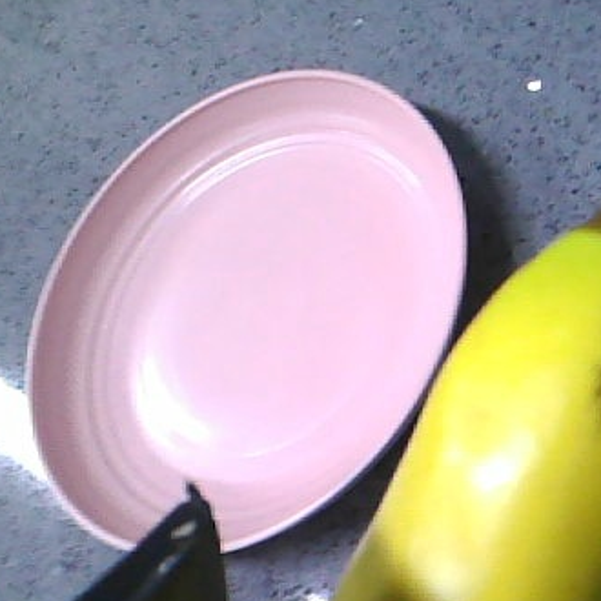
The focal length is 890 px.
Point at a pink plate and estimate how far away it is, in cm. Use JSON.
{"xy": [250, 306], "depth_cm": 36.7}
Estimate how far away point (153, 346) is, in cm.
38.2
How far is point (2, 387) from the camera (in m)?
0.418
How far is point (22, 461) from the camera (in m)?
0.393
